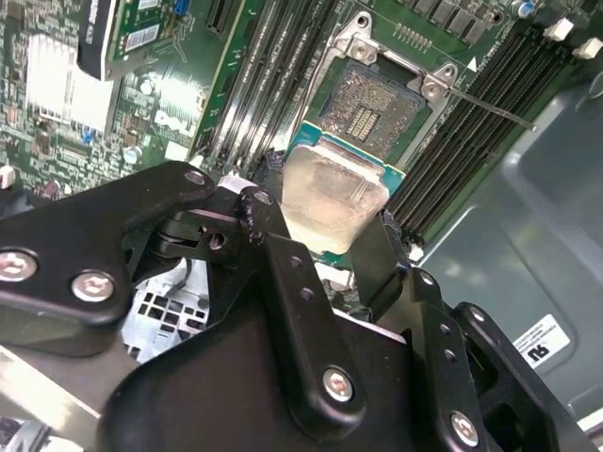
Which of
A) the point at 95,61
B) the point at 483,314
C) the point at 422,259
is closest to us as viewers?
the point at 483,314

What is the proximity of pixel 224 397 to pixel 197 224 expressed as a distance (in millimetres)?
54

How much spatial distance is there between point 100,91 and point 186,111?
0.046 metres

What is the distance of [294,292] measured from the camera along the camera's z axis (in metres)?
0.077

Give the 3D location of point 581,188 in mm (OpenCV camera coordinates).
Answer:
(138, -17, 181)

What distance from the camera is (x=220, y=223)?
105 millimetres

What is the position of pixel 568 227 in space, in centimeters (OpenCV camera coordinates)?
(13.0, 0.1, 17.8)

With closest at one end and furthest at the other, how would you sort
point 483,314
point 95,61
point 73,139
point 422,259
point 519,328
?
point 483,314 < point 95,61 < point 519,328 < point 73,139 < point 422,259

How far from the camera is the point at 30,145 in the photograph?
0.234 meters

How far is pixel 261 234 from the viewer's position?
9.6 centimetres

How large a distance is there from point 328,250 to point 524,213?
122 millimetres

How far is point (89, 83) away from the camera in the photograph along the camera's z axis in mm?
203

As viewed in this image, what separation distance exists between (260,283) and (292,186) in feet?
0.204

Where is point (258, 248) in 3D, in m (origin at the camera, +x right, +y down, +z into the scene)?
(-0.010, 0.006, 0.091)

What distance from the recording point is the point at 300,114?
0.219 meters

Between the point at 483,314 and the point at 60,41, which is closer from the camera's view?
the point at 483,314

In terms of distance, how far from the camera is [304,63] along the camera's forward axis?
0.203 metres

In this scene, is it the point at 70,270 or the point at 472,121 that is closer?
the point at 70,270

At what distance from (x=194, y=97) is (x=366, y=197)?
5.08 inches

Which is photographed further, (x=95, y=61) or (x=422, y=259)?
(x=422, y=259)

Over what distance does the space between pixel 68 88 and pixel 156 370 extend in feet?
0.679

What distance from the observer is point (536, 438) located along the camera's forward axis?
8.0 cm

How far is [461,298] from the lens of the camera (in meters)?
0.225
